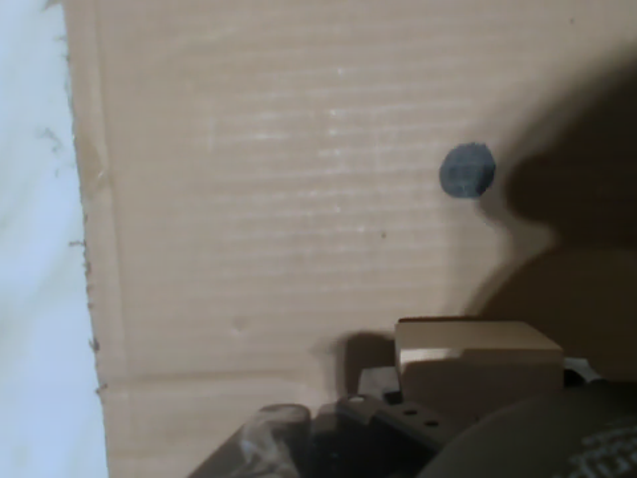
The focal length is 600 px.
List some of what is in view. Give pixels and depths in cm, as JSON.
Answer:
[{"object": "block", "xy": [477, 359], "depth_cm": 16.1}]

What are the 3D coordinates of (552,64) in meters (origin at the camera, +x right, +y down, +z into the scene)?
(0.090, -0.067, 0.225)

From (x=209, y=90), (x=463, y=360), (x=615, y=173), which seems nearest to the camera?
(x=463, y=360)

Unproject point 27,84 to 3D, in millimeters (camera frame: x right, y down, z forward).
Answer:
(-119, -63, 259)

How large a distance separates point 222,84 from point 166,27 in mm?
31

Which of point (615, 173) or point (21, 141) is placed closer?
point (615, 173)

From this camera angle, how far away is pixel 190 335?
255mm

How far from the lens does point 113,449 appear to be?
0.866ft

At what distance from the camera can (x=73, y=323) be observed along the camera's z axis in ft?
0.863

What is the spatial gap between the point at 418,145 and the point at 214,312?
0.108m

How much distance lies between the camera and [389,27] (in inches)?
9.17

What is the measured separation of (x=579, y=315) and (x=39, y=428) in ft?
0.760

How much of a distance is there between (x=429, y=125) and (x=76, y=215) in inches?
5.91

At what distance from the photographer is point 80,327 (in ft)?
0.862

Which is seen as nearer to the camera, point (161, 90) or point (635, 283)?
point (635, 283)

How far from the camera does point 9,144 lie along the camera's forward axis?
26.2 cm

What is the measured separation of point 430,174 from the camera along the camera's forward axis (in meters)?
0.235

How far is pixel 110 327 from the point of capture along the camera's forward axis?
0.260m
